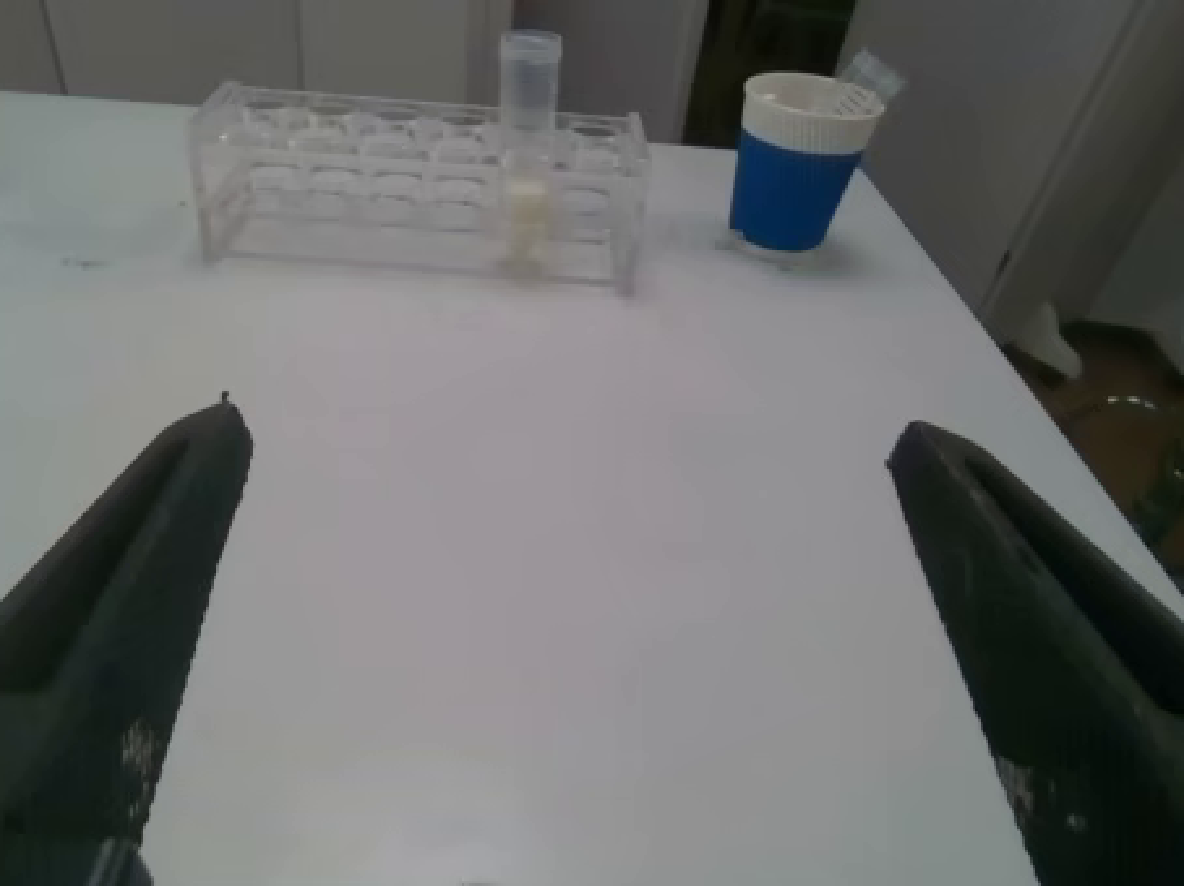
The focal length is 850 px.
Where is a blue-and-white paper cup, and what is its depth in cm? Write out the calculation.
Location: (799, 144)
Endpoints: (794, 251), (817, 75)
Size in the image = √((817 - 794)² + (251 - 75)²) = 177 px
Actual size ≈ 10.1 cm
Depth = focal length × actual size / size in the image = 850 × 10.1 / 177 = 48.5 cm
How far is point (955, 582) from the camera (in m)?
0.098
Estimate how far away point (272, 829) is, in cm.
23.1
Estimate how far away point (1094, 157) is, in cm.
143.0
